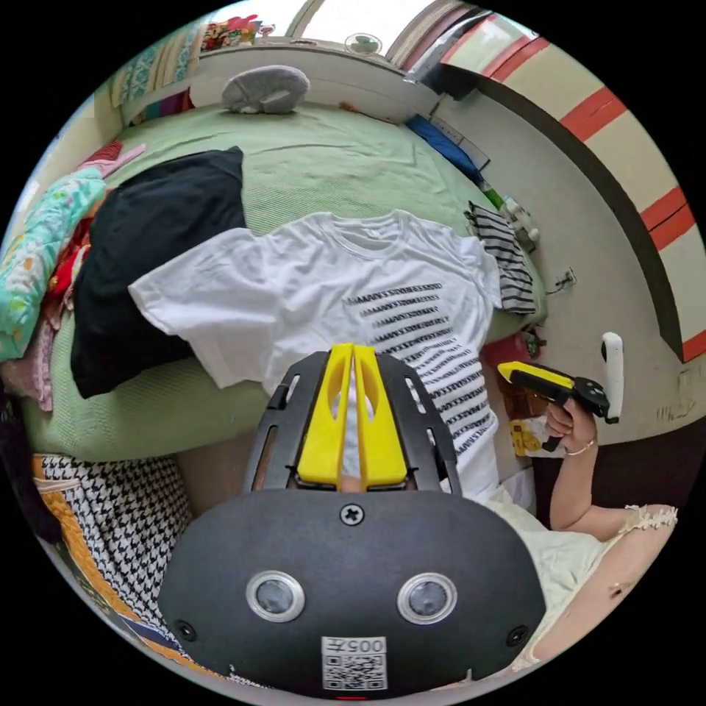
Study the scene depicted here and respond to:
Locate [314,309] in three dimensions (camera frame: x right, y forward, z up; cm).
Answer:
(-7.9, 37.7, 9.2)

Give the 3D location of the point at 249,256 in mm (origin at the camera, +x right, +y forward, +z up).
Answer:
(-175, 288, 167)

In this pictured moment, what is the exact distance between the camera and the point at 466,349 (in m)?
0.458

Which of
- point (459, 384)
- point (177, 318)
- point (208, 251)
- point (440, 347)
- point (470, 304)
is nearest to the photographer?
point (177, 318)

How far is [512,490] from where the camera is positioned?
1.227 metres

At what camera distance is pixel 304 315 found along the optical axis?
363 mm

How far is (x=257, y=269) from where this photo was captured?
30.1 centimetres

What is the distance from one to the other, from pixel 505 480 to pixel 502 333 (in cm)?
142.1

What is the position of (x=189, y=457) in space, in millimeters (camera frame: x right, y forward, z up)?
(-680, 612, -403)

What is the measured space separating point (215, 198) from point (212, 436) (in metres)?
0.431

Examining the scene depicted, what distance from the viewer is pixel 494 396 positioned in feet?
4.564

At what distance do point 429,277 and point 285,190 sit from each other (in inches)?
17.90

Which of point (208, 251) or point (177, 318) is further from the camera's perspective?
point (208, 251)

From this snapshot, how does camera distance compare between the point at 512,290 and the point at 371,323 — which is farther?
the point at 512,290

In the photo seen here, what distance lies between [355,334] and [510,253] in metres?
0.752

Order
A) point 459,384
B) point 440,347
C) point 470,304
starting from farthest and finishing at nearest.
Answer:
point 470,304
point 440,347
point 459,384

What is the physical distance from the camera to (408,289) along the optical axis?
1.541ft

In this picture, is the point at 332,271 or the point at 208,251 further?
the point at 332,271

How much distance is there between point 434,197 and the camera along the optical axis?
658 mm

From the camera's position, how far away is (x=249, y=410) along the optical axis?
33.1 cm

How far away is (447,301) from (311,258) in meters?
0.364

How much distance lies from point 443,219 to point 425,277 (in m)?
0.347

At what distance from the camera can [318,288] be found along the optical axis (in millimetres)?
384
